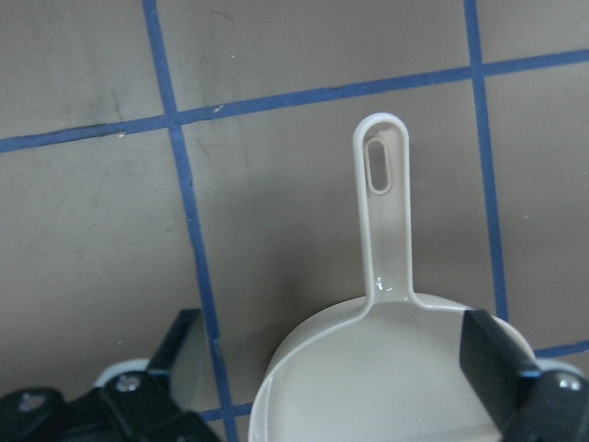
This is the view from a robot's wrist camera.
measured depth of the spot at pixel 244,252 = 33.3 cm.
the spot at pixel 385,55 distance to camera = 32.3 cm.
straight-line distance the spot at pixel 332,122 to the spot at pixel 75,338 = 26.2 cm.
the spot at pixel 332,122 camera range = 32.6 cm.
